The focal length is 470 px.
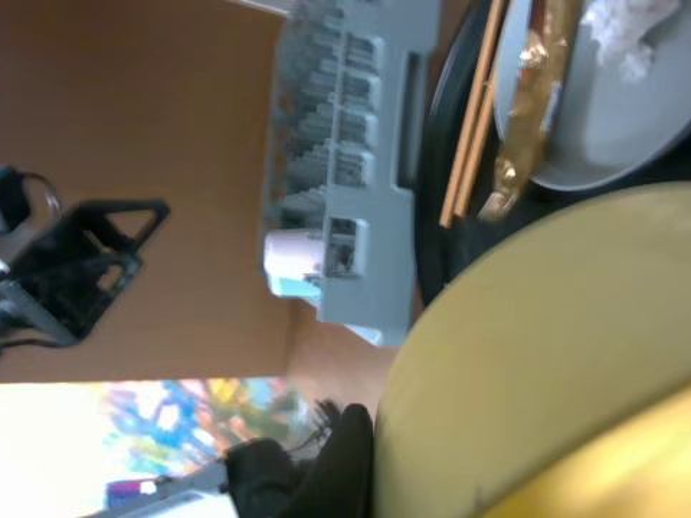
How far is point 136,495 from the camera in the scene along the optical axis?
0.533 metres

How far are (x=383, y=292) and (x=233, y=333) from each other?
2.125ft

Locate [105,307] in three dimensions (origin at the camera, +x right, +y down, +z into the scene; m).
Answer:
(-0.180, 0.036, 0.363)

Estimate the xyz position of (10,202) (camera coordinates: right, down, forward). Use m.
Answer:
(-0.255, -0.044, 0.370)

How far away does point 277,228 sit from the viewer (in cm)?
92.8

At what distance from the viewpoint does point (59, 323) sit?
1.161 ft

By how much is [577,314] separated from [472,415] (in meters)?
0.020

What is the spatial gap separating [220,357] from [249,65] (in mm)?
636

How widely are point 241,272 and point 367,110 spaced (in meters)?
0.644

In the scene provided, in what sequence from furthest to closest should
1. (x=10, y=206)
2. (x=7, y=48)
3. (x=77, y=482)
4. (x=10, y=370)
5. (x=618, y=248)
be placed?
(x=77, y=482) > (x=10, y=370) > (x=7, y=48) > (x=10, y=206) > (x=618, y=248)

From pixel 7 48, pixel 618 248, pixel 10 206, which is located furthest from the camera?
pixel 7 48

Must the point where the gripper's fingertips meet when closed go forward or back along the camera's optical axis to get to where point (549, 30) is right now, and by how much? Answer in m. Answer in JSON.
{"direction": "forward", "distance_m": 0.191}

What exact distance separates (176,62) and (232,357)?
0.633 m

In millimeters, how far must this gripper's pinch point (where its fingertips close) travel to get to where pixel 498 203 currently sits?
251

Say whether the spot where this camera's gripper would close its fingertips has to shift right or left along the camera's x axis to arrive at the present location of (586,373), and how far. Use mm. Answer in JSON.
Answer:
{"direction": "right", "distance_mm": 23}

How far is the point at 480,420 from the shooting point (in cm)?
6.1

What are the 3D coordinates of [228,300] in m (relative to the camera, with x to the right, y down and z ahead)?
(-0.257, 0.090, 1.049)

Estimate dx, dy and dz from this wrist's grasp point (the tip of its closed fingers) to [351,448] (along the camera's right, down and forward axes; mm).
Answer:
(-5, -5, -22)

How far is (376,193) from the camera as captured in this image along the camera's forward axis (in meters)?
0.489

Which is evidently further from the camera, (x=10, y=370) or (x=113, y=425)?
(x=113, y=425)

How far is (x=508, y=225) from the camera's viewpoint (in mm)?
351

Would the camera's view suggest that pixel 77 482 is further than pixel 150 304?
Yes

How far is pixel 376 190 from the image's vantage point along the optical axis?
0.489 metres

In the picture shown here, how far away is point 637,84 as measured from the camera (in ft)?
0.813

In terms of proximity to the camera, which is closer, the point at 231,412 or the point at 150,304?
the point at 150,304

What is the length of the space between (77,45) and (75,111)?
0.121 meters

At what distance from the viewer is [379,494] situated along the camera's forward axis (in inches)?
2.64
